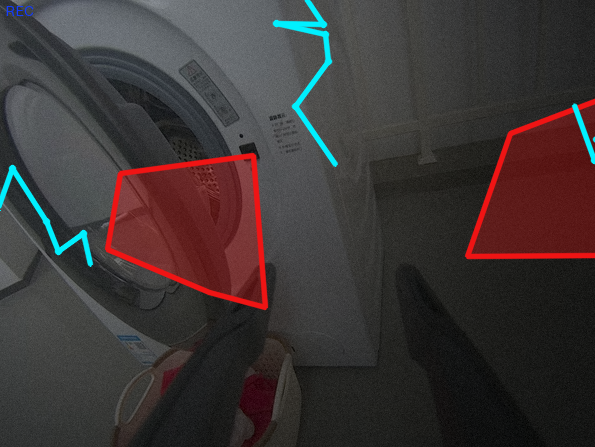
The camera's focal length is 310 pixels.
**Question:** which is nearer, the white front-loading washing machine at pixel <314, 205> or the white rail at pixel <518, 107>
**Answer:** The white front-loading washing machine

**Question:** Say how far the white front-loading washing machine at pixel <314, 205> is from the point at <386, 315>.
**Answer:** 37.4 cm

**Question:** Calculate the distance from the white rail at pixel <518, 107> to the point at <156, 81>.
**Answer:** 102.2 cm

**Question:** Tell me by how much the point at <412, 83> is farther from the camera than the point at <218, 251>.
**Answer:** 65.0 cm

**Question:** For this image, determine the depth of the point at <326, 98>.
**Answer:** 38.9 cm

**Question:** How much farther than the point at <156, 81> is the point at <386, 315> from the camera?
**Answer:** 26.5 cm

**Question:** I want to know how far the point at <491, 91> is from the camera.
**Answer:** 90.5 cm

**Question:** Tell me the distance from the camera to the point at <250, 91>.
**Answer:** 32.9 cm

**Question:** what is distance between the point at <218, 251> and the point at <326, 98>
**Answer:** 24.0 cm

